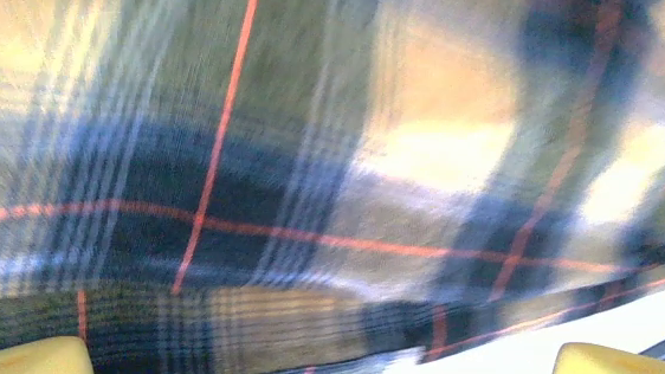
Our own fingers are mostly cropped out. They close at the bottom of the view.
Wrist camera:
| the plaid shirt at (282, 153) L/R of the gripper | left |
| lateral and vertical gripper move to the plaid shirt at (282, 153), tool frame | 1 centimetre left, 3 centimetres up |
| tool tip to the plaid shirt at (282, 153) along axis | 5 centimetres |
